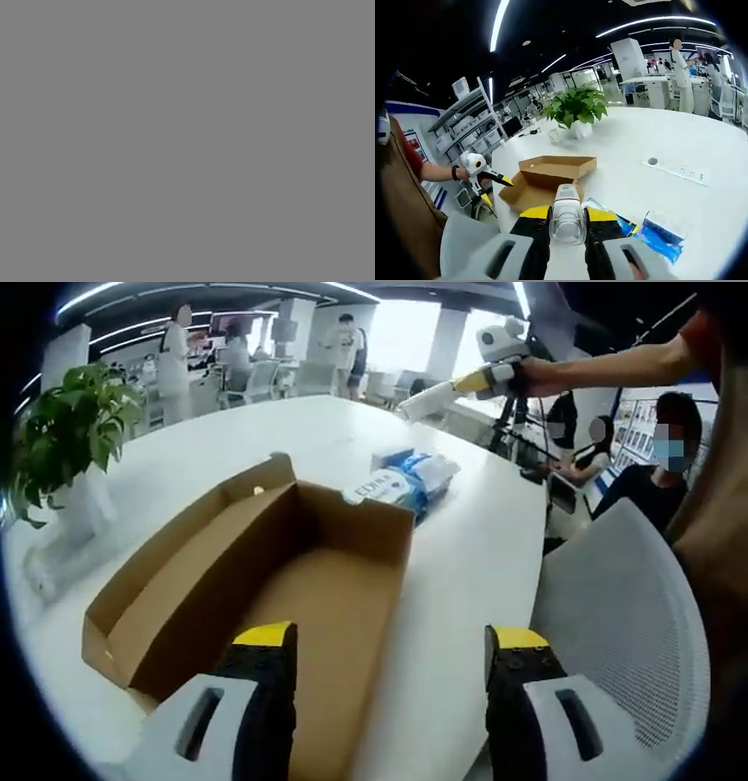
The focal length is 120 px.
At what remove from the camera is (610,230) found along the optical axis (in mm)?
68

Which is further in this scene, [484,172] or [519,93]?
[519,93]

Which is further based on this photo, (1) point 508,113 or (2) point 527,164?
(1) point 508,113

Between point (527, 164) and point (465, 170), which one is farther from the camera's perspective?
point (527, 164)

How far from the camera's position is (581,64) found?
4.791m

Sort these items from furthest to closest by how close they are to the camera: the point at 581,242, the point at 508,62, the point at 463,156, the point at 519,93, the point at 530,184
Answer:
the point at 519,93 → the point at 508,62 → the point at 530,184 → the point at 463,156 → the point at 581,242

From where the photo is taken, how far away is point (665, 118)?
0.582 meters

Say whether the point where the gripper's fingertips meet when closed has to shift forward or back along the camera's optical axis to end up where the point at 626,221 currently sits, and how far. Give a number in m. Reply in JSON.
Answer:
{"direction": "forward", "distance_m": 0.106}

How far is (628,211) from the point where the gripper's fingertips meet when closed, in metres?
0.246

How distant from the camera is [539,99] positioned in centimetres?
567.6

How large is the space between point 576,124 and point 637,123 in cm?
37.5

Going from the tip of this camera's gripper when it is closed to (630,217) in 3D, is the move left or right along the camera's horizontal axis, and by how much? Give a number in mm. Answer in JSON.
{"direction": "right", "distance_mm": 155}

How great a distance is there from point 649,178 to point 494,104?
635.0 cm

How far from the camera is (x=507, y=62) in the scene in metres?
2.750

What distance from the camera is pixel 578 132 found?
713 mm

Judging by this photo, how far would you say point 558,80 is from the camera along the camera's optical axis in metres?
5.319

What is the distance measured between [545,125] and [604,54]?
17.682 feet

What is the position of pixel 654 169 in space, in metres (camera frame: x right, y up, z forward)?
(0.301, -0.065, 0.354)

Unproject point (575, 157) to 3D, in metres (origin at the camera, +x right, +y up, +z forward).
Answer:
(0.030, -0.029, 0.517)

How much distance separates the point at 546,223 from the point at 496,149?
1.633m

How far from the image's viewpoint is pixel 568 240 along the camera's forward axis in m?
0.078

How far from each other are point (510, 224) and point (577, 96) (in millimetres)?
664

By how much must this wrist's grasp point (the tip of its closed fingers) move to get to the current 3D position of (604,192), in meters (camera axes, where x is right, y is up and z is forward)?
(0.106, -0.082, 0.243)

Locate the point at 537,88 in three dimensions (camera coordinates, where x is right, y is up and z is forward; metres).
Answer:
(-1.530, 3.091, 5.455)

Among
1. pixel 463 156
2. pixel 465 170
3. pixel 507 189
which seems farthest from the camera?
pixel 507 189

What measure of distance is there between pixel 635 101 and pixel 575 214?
4.261 m

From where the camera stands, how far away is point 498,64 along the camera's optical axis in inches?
101.30
